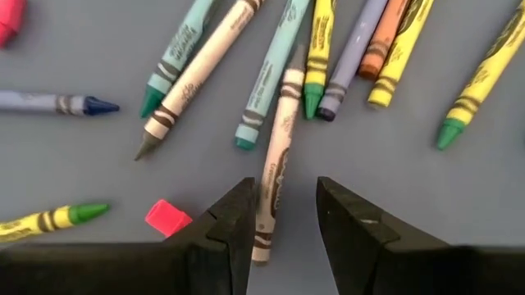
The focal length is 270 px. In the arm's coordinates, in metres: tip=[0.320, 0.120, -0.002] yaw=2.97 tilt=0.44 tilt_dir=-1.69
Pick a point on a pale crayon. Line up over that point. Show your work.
Pale crayon: pixel (276, 177)
Where the gripper would land: (288, 190)
Error right in the image: about -0.005 m
Error up in the image: about 0.005 m
Image right, in the arm's axes = (cos(yaw), sin(yaw)) = (cos(2.97), sin(2.97)) = (-0.985, 0.171)
Image up, in the arm's axes = (-sin(yaw), cos(yaw)) = (-0.171, -0.985)
Move = error right * image right + error up * image up = -0.005 * (-0.985, 0.171) + 0.005 * (-0.171, -0.985) = (0.004, -0.006) m
New position = tip + move = (0.320, 0.120) + (0.004, -0.006) = (0.324, 0.114) m
Length of the move = sqrt(0.004^2 + (-0.006)^2) = 0.007 m
Already lined up (within 0.02 m)? 0.007 < 0.02, so yes
